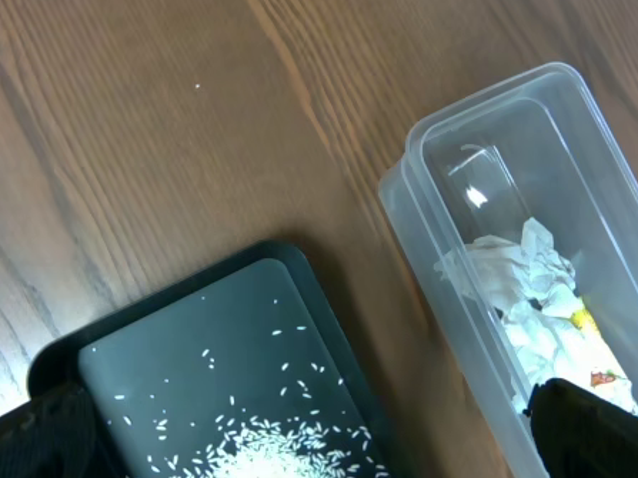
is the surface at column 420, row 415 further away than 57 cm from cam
no

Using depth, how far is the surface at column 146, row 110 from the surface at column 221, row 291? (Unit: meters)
0.147 m

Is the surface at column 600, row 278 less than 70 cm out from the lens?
yes

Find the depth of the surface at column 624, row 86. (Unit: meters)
0.431 m

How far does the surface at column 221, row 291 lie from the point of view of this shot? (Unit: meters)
0.334 m

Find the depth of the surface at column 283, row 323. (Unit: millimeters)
340 mm

